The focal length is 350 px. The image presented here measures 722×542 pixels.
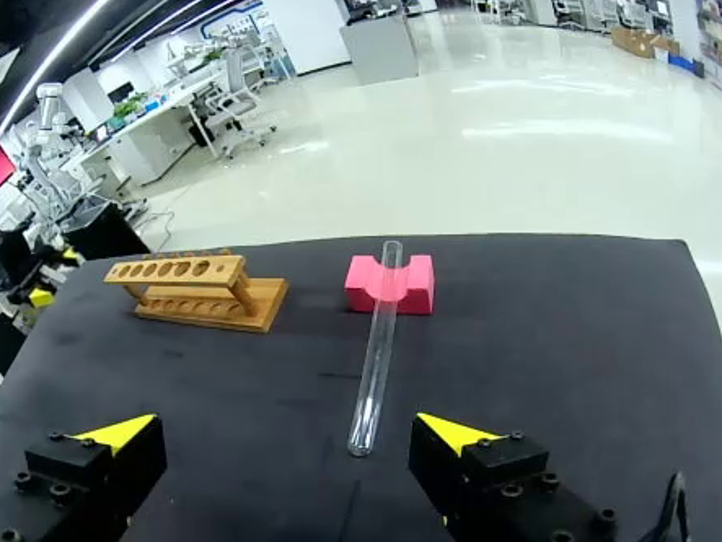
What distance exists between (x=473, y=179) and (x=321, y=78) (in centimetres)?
341.4

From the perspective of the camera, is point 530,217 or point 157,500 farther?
point 530,217

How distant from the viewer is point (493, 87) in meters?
2.766

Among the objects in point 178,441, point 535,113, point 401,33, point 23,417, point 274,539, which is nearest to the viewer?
point 274,539

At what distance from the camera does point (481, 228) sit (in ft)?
5.135

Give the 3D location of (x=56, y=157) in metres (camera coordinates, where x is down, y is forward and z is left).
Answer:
(-1.154, 2.097, 2.685)

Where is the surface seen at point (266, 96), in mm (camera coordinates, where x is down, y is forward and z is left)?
(-2514, 4326, 1227)

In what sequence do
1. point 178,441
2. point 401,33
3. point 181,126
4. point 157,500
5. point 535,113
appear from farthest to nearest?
point 181,126 → point 401,33 → point 535,113 → point 178,441 → point 157,500

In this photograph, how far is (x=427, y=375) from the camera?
0.280 meters

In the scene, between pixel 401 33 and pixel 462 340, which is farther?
pixel 401 33

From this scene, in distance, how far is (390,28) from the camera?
9.682 feet

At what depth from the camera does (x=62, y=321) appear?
48.7cm

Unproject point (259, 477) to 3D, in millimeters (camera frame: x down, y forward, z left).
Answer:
(173, 241, 78)

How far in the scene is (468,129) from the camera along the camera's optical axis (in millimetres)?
2289

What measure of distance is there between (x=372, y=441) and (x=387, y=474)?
30 mm

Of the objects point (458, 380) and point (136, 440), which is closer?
point (136, 440)

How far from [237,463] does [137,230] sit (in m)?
3.001

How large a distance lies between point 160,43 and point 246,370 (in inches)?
280.18

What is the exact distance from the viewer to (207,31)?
465.4 cm

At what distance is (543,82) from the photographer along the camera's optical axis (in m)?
2.692

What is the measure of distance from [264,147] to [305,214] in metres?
1.363

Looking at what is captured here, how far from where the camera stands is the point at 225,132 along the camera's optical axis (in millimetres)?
3351

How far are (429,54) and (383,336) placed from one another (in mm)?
4578
